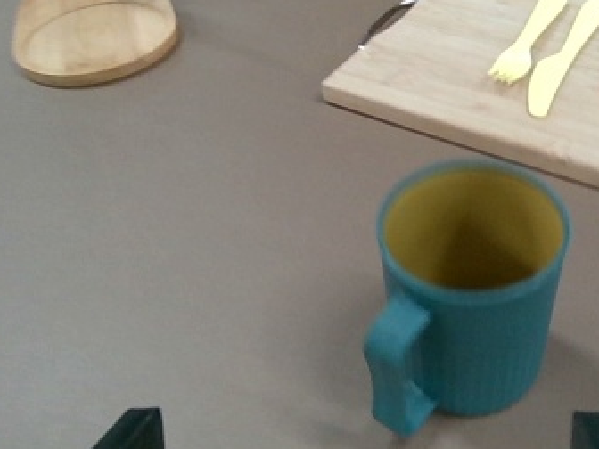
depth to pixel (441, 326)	11.0 in
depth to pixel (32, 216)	18.8 in
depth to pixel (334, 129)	19.9 in
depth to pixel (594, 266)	15.0 in
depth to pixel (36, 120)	22.0 in
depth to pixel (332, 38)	23.4 in
